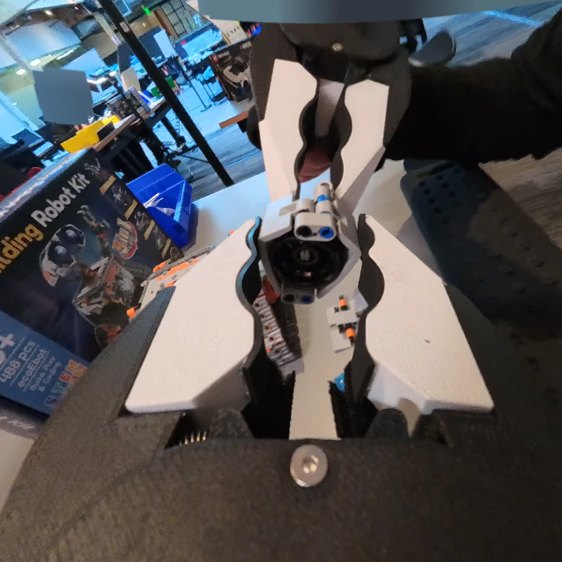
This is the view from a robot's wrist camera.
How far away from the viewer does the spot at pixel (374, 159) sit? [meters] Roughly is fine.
The camera is 0.15 meters from the spot at pixel (374, 159).
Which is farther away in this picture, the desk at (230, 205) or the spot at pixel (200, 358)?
The desk at (230, 205) is further away.
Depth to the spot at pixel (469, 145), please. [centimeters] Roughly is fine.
I'd say 31 centimeters.
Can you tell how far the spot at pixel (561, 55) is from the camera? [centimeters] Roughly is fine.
I'd say 24 centimeters.
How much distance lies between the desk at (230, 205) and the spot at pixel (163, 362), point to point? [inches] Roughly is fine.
Best guess: 24 inches.
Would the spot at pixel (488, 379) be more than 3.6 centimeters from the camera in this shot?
yes
